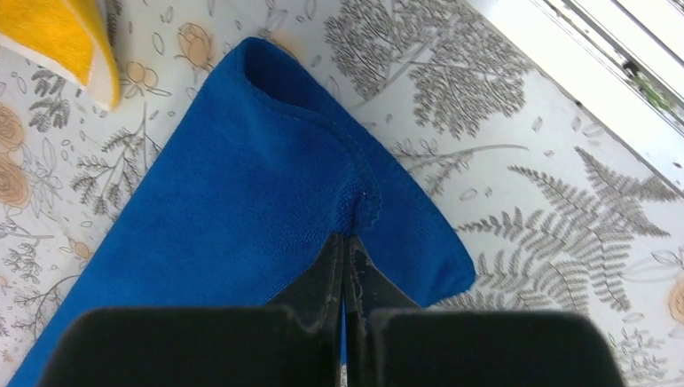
**Question:** distance camera pixel (681,381)
**Answer:** Looks like 20 centimeters.

**Question:** For this image, determine the depth of pixel (139,139).
**Answer:** It's 21 centimeters away.

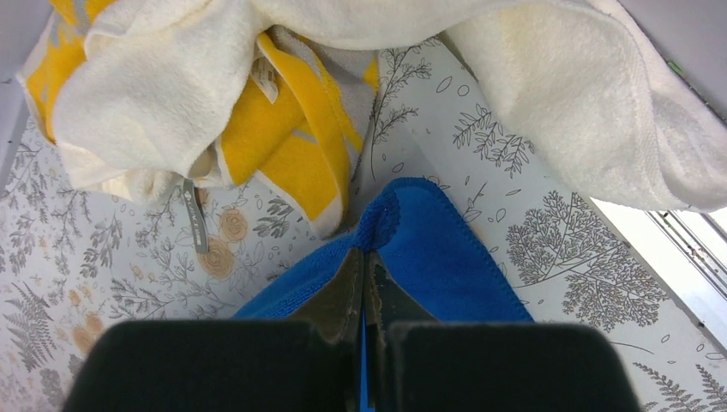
**Question:** distance camera pixel (257,135)
**Answer:** Looks like 23 centimeters.

**Question:** For this image, determine the depth of pixel (279,67).
**Answer:** It's 19 centimeters away.

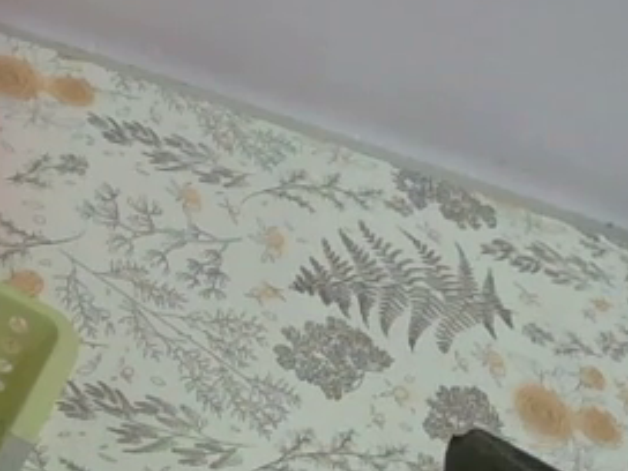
**Question:** distance camera pixel (414,382)
**Answer:** Looks like 59 centimeters.

**Question:** For this image, determine the depth of pixel (148,361).
**Answer:** It's 52 centimeters away.

